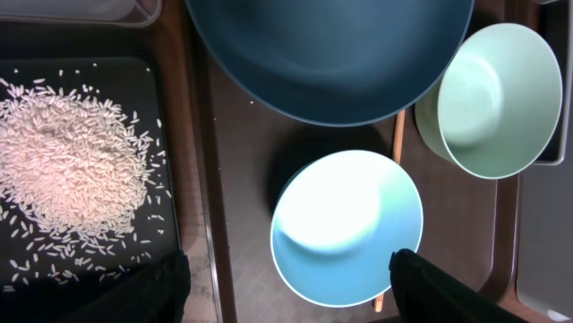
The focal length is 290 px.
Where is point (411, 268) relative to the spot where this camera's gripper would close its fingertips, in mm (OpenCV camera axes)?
(37, -2, -10)

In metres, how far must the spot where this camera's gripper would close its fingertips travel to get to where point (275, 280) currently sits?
0.17

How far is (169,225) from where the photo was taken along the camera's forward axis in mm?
227

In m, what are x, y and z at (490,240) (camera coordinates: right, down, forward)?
(0.211, 0.081, 0.301)

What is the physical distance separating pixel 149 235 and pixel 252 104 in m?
0.13

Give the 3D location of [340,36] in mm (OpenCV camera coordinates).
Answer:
(42, -102, 236)

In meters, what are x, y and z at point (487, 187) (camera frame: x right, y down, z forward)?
(0.201, 0.025, 0.292)

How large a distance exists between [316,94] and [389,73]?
6.0 cm

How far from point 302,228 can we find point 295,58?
0.459 ft

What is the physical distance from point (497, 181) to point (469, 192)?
35 mm

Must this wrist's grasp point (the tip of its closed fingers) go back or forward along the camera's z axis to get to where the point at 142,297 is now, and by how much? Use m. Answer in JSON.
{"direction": "back", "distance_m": 0.018}

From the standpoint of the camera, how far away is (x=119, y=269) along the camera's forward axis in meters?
0.22

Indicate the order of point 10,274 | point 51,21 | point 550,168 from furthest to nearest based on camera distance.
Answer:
point 550,168
point 10,274
point 51,21

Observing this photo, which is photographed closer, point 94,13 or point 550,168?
point 94,13

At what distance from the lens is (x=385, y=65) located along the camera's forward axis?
234 millimetres

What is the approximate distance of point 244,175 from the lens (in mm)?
235

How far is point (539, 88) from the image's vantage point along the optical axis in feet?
0.79

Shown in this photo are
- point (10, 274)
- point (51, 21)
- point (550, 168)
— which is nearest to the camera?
point (51, 21)

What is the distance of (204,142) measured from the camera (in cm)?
22.4

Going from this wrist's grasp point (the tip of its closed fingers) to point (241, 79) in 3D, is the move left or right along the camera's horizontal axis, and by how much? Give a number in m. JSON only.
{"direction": "left", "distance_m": 0.029}

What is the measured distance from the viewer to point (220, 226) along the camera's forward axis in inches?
9.32

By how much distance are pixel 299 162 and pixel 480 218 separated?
0.662 feet

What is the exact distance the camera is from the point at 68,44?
0.19 m

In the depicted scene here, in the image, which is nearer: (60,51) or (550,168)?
(60,51)

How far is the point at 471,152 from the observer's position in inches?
10.61

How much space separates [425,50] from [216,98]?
16.2 centimetres

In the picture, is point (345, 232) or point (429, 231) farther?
point (429, 231)
